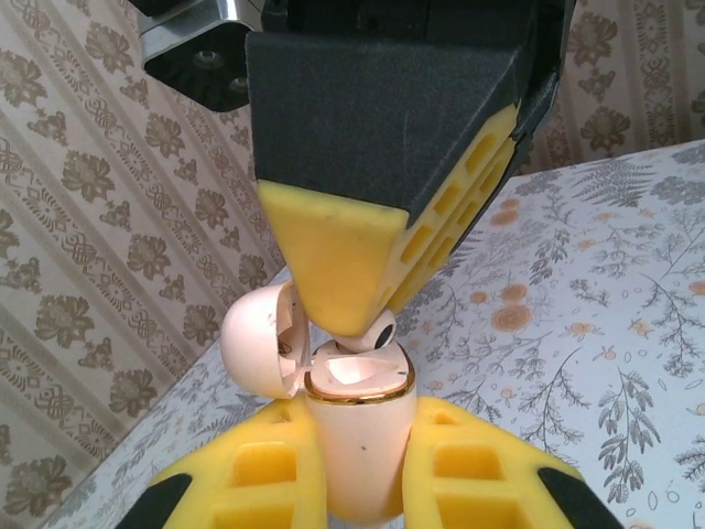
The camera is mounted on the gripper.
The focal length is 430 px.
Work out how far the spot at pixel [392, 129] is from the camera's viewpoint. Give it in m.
0.08 m
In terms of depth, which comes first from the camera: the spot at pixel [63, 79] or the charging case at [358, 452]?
the charging case at [358, 452]
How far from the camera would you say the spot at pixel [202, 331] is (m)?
0.70 m
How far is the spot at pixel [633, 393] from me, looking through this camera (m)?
0.31 m
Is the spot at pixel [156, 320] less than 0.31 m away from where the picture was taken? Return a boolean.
false
